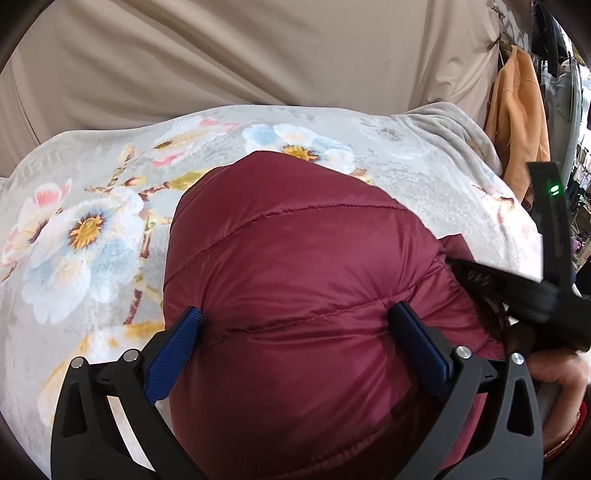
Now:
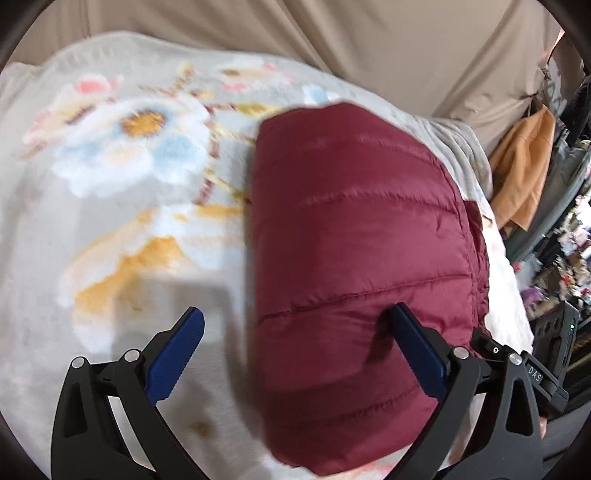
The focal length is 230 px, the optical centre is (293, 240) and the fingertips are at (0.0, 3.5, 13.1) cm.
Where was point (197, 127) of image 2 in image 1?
[131, 223]
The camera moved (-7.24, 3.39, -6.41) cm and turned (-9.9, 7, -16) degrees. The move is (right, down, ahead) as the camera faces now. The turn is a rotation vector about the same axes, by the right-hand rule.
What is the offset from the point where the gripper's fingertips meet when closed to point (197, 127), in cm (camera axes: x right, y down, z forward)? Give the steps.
Same point in image 1: (131, 223)
Lens distortion: too large to triangulate
Estimated depth: about 24.1 cm
Right of the camera: about -11.8 cm
Down from the camera: about -13.9 cm
From the fingertips = (right, down, depth) - fingertips = (-11.8, -13.9, 24.1) - (0.0, 3.5, 13.1) = (-11.8, -17.4, 11.0) cm
Would closing now pinch that exact spot? no
